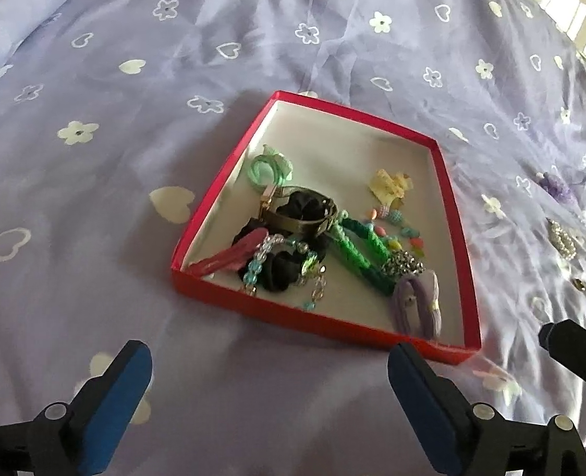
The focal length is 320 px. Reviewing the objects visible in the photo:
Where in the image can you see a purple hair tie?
[420, 298]

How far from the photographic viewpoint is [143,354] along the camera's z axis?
96 mm

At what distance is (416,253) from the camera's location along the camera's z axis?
0.876ft

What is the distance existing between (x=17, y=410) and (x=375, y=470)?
19.4cm

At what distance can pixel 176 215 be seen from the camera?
231 millimetres

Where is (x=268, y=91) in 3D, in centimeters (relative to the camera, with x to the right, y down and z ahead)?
(-3.0, -19.5, 39.5)

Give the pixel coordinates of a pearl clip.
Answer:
(561,238)

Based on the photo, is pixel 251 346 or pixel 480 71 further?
pixel 480 71

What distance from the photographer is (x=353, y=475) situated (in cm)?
12.8

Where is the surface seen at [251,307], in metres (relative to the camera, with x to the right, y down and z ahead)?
(-0.025, 0.042, 0.188)

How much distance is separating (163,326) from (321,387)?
0.097 m

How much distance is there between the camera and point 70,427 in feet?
0.178

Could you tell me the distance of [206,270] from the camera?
20.0 cm

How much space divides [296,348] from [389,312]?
0.078 meters

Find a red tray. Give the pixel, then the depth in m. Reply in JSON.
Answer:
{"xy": [462, 248], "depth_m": 0.251}

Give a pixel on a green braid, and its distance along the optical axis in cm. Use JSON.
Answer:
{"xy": [363, 254], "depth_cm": 25.0}

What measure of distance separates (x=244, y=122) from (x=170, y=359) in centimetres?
26.3

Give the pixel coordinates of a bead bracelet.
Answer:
[280,254]

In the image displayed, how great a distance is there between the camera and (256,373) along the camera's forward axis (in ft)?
0.544

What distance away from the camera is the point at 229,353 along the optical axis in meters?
0.175

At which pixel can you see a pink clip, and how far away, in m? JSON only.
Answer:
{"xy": [228, 256], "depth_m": 0.208}

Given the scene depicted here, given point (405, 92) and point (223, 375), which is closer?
point (223, 375)

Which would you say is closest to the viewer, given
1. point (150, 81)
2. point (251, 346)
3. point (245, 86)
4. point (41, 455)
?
point (41, 455)
